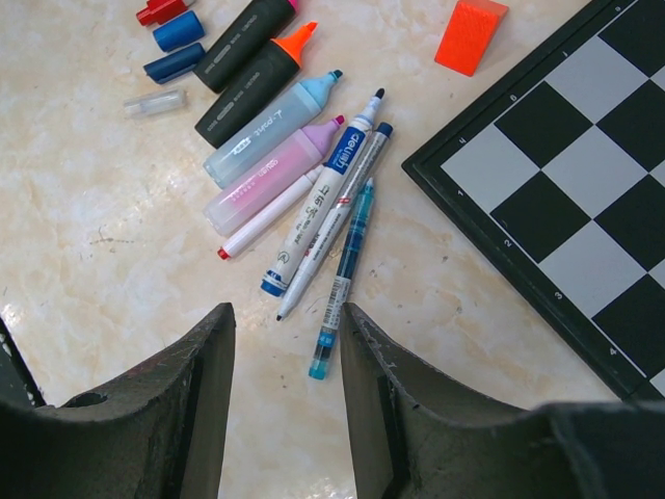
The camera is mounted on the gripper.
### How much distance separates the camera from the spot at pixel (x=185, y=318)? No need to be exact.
28 centimeters

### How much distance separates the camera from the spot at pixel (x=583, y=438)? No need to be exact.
3 centimeters

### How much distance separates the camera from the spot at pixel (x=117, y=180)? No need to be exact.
29 centimeters

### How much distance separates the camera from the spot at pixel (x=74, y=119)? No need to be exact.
30 centimeters

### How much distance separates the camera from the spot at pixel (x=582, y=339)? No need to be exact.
23 centimeters

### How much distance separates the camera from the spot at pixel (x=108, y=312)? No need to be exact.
28 centimeters

